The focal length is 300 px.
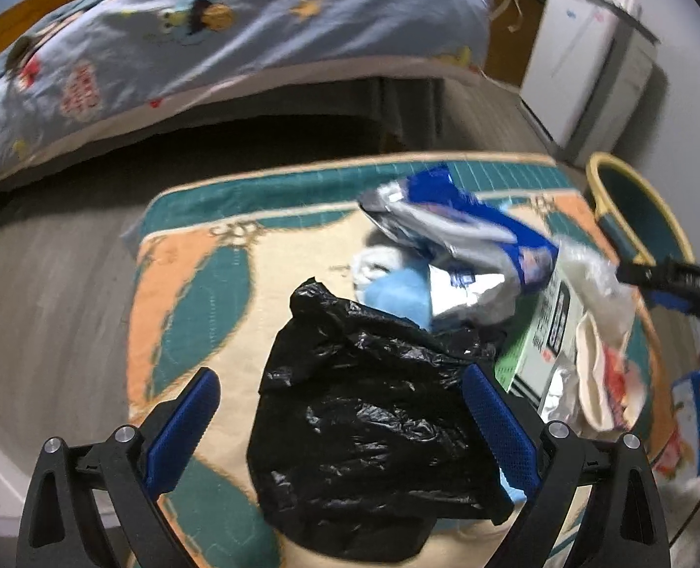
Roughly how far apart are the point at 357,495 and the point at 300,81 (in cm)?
52.1

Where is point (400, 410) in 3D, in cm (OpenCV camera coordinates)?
(2.0, 5.0, 11.1)

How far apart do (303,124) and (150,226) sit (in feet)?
2.006

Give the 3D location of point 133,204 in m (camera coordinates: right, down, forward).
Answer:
(-0.524, -0.196, 0.583)

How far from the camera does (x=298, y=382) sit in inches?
4.67

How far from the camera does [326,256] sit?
24.4 cm

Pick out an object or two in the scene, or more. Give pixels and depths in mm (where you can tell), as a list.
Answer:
- green-and-white box [545,337]: 173 mm
- white cabinet [583,72]
- rug [184,294]: 219 mm
- light blue wad [396,298]: 173 mm
- crumpled black plastic bag [371,422]: 111 mm
- blue cartoon quilt [224,42]: 347 mm

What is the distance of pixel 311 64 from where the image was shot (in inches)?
14.39

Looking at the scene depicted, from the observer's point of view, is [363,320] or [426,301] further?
[426,301]

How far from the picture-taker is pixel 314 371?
4.61 inches

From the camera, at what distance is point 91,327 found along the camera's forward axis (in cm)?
43.0

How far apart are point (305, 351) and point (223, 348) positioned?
0.361 feet

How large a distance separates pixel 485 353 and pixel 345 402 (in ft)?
0.361

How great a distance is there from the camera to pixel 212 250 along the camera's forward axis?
24.1cm

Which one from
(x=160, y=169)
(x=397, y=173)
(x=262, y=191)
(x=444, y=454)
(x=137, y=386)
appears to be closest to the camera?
(x=444, y=454)

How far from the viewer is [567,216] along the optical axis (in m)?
0.283

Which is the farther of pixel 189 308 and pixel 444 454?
pixel 189 308

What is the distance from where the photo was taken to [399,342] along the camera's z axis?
0.113 metres
